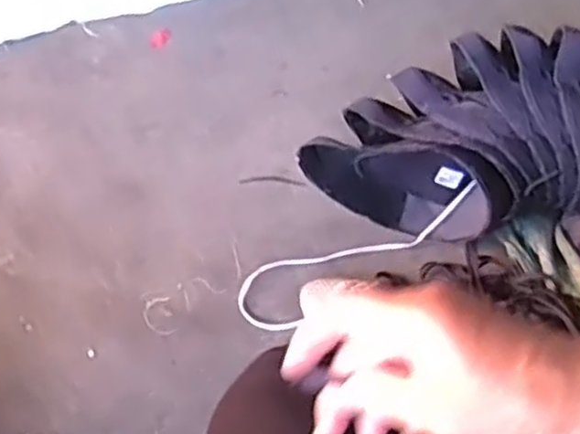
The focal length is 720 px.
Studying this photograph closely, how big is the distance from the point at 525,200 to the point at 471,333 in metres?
0.558

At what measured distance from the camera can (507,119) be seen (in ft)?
2.549

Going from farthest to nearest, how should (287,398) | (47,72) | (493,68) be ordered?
(47,72) → (493,68) → (287,398)

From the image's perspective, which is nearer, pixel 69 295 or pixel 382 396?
pixel 382 396

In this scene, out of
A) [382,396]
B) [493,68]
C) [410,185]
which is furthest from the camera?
[410,185]

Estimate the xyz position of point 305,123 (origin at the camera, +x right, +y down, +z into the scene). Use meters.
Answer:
(0.020, -0.123, 0.949)

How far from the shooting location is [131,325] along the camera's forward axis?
0.843 metres

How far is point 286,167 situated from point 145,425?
1.167 feet

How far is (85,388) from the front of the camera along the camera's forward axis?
0.815 meters

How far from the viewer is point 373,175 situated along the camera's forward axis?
873 millimetres

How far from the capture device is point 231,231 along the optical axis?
0.896m

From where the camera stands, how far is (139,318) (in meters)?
0.847

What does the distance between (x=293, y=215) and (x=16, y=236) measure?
0.336 metres

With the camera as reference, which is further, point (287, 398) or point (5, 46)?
point (5, 46)

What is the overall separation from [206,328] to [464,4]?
635 mm

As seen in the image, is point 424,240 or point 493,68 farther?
point 424,240

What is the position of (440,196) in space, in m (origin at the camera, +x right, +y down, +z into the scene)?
(0.186, -0.025, 0.880)

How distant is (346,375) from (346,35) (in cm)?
77.0

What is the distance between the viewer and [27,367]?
2.722 feet

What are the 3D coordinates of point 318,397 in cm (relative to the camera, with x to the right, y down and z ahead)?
(1.4, 8.8, 35.0)

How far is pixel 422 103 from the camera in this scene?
0.822m

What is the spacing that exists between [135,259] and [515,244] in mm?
459

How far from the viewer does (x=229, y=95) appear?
38.98 inches
